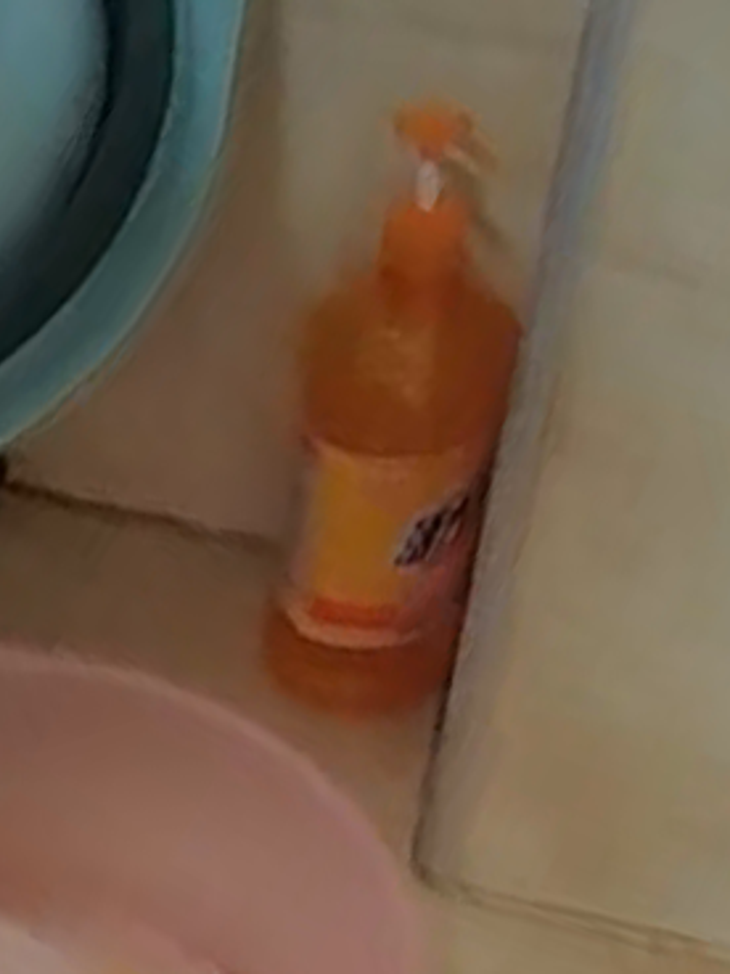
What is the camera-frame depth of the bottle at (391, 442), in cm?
80.6
